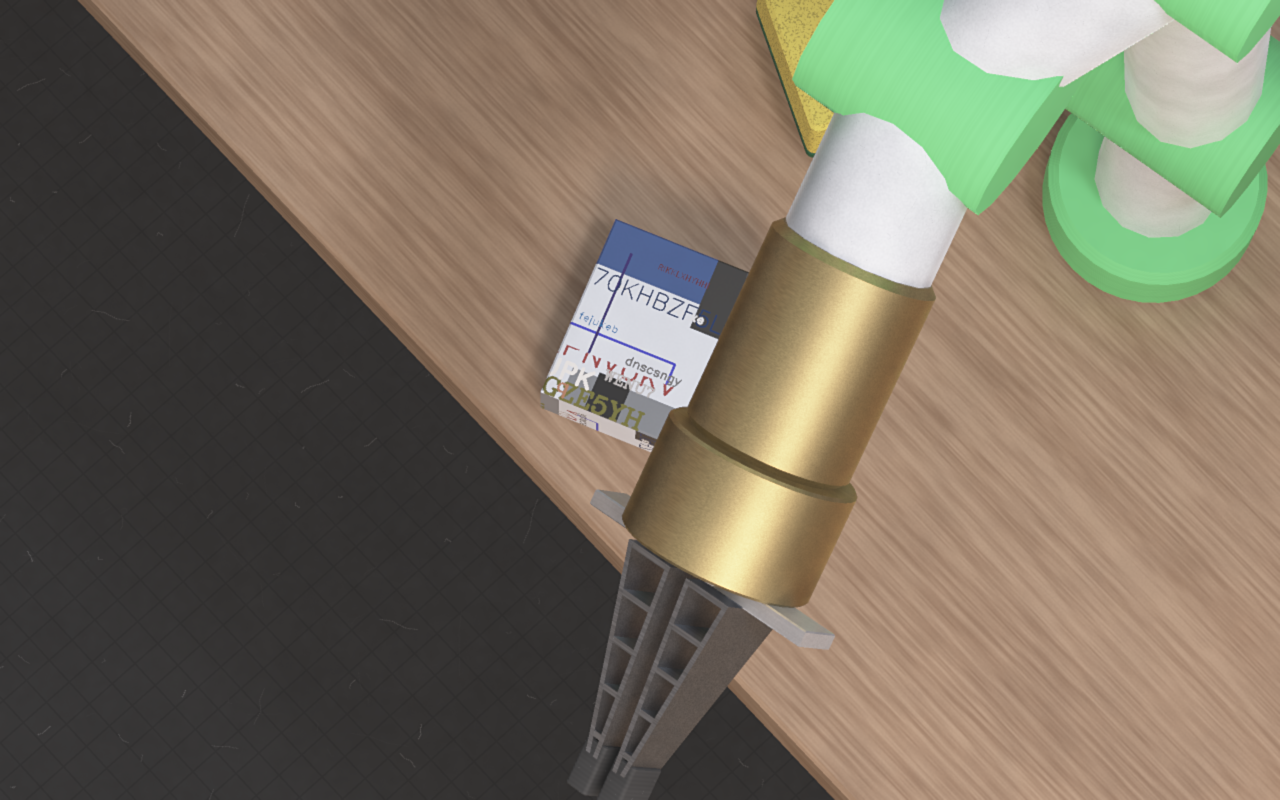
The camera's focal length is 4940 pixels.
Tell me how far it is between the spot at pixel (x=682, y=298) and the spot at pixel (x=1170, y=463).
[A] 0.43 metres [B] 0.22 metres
B
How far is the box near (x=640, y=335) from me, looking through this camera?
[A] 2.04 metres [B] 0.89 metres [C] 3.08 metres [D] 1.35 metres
A
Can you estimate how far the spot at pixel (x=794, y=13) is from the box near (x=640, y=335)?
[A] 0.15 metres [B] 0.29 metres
A
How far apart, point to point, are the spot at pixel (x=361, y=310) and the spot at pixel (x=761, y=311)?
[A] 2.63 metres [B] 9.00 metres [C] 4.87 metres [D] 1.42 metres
D
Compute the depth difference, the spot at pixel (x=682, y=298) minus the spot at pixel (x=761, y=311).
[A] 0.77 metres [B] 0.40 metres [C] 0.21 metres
B
